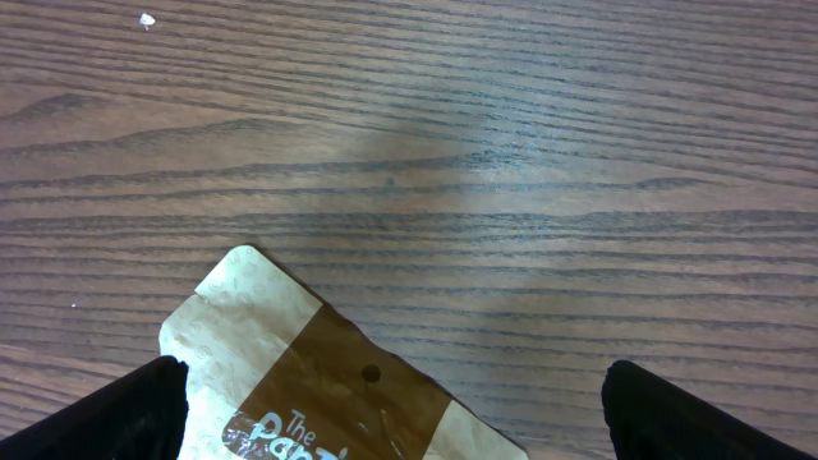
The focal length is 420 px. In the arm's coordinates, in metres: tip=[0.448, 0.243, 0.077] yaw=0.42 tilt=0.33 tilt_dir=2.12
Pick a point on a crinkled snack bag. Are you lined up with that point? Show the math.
Crinkled snack bag: at (302, 395)
Where the gripper would land: (414, 291)
Offset right in the image ≈ -0.042 m
Offset up in the image ≈ -0.035 m
Image right, in the arm's axes = (cos(yaw), sin(yaw)) = (cos(0.42), sin(0.42)) = (0.913, 0.408)
Image up, in the arm's axes = (-sin(yaw), cos(yaw)) = (-0.408, 0.913)
Move = offset right * image right + offset up * image up = -0.042 * (0.913, 0.408) + (-0.035) * (-0.408, 0.913) = (-0.024, -0.049) m
Target = tip + move = (0.448, 0.243) + (-0.024, -0.049) = (0.424, 0.194) m
Length of the move = sqrt((-0.024)^2 + (-0.049)^2) = 0.055 m
Lined up (within 0.02 m)? 0.055 >= 0.02, so no
